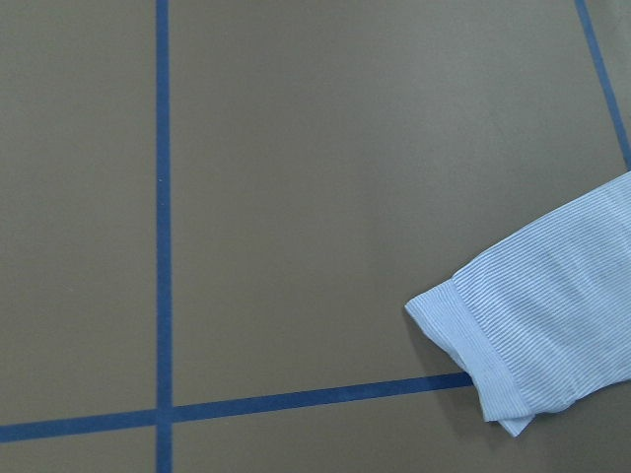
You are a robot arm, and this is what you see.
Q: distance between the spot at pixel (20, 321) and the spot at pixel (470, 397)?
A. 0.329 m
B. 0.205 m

A. 0.329 m

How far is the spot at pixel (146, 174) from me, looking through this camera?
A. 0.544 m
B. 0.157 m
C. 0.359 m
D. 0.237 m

C. 0.359 m

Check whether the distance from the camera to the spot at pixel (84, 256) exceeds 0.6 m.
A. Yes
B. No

B. No

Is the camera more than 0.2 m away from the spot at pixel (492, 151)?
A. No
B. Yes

B. Yes

